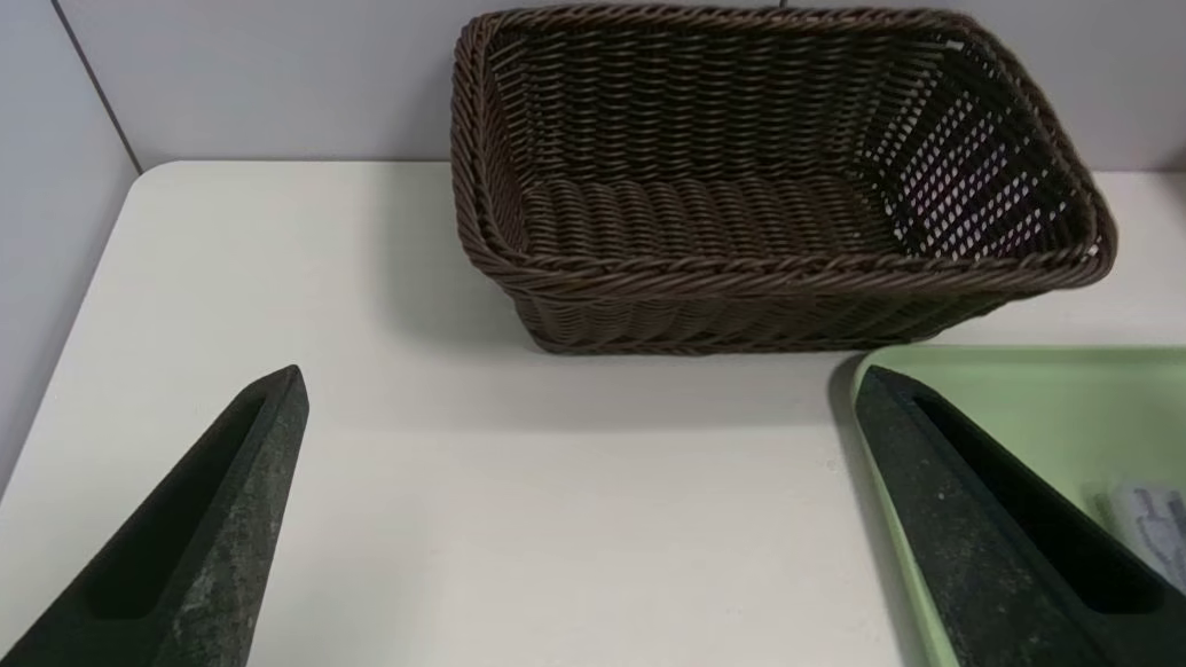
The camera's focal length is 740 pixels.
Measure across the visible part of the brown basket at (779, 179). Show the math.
Physical span ≈ 29.8 cm
Edge pixels: (452, 177), (1092, 183)
Apparent span = sqrt((1092 - 452)^2 + (183 - 177)^2) = 640 px
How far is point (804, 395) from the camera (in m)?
0.395
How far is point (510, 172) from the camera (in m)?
0.440
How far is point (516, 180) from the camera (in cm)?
45.2
